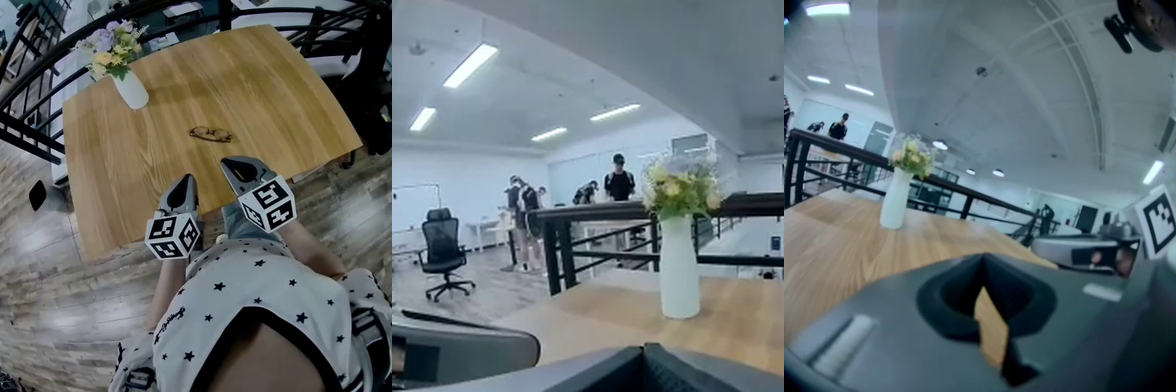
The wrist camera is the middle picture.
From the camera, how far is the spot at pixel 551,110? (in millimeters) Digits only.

5651

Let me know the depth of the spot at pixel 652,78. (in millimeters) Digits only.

2382

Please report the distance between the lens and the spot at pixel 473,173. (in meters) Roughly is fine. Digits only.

5.89

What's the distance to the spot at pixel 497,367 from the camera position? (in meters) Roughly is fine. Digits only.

0.12

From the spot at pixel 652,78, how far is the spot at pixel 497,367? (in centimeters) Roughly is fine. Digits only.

268

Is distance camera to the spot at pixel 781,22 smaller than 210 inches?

yes

